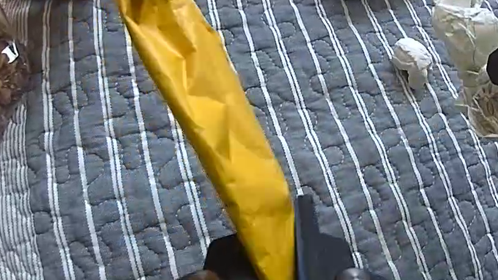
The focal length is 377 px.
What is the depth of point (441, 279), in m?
0.218
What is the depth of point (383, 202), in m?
0.235
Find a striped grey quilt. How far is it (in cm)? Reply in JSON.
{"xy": [416, 218], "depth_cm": 23.5}
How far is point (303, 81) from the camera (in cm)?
26.1
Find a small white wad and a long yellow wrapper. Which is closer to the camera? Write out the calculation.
Small white wad: pixel (413, 58), depth ~ 26.3 cm
Long yellow wrapper: pixel (196, 89), depth ~ 8.0 cm
Depths: 8.0 < 26.3
Answer: long yellow wrapper
